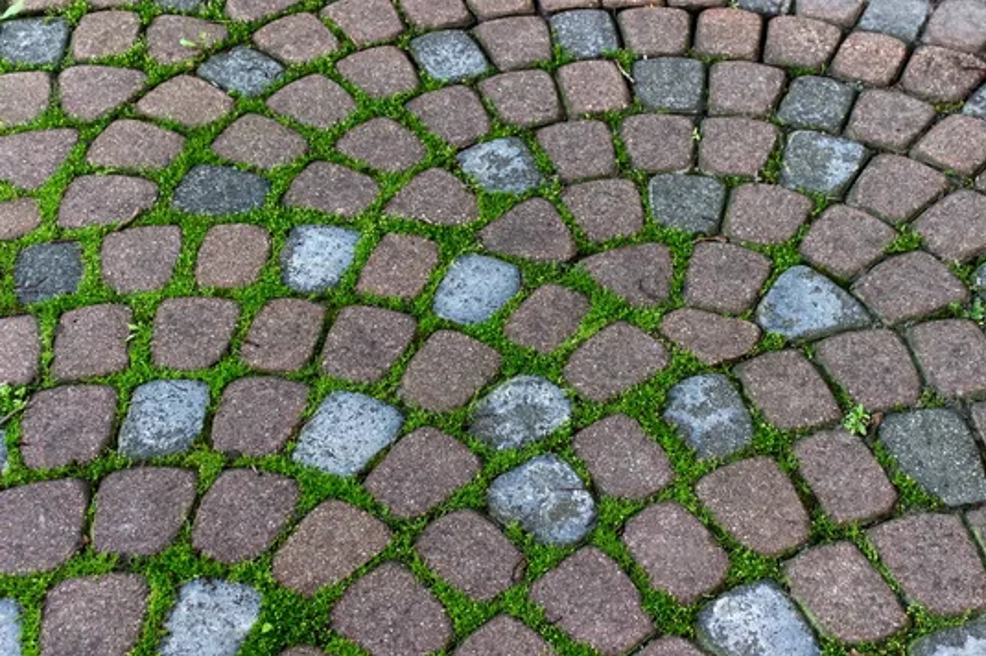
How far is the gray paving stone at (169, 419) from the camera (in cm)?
269.7
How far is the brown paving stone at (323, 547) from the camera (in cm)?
247.3
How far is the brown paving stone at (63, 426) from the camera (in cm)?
268.4
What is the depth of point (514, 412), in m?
2.711
